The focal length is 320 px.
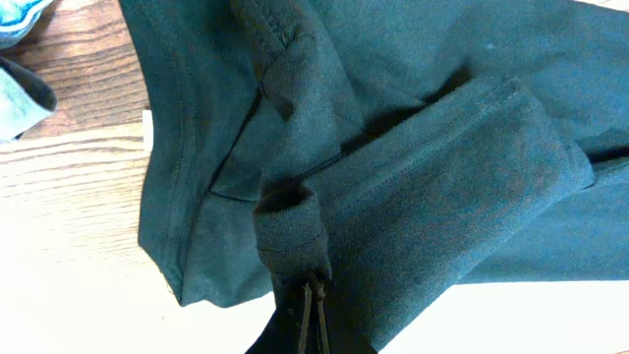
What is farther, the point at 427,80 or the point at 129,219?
the point at 129,219

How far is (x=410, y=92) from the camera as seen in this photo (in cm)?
19.7

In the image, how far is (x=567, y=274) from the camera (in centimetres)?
28.7

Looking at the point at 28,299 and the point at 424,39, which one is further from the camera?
the point at 28,299

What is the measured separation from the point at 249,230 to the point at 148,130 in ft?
0.312

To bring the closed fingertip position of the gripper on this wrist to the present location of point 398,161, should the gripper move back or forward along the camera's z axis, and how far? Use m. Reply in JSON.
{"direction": "forward", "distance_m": 0.088}

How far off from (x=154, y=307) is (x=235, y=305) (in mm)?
65

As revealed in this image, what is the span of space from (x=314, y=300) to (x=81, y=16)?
0.184 meters

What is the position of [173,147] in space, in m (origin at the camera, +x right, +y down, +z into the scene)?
(-0.089, -0.019, 0.198)

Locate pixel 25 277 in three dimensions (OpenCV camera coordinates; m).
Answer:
(-0.215, 0.074, 0.234)

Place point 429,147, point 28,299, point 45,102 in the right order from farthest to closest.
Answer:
point 28,299, point 429,147, point 45,102

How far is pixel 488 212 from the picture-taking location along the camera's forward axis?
190 millimetres

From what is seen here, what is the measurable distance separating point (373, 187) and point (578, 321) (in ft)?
1.076

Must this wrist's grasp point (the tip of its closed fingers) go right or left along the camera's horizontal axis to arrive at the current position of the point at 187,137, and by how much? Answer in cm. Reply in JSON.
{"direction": "left", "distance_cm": 7.8}

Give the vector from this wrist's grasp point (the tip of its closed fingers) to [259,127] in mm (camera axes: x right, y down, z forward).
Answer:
(-33, -65, 102)

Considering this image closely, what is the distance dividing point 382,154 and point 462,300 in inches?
7.92

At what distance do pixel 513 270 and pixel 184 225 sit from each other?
27.8 centimetres

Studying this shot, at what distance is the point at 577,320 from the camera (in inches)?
13.18

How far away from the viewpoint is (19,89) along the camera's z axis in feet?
0.432

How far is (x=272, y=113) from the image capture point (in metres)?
0.193

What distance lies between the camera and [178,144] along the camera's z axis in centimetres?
19.8

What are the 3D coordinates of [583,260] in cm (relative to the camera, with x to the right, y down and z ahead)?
(23.8, 7.3, 28.1)

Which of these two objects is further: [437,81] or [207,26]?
[437,81]

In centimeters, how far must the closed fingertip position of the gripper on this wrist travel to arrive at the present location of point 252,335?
23.2

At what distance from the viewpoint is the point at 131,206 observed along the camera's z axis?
21.6cm

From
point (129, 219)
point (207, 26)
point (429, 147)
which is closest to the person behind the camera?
point (207, 26)

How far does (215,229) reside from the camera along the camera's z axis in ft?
0.753
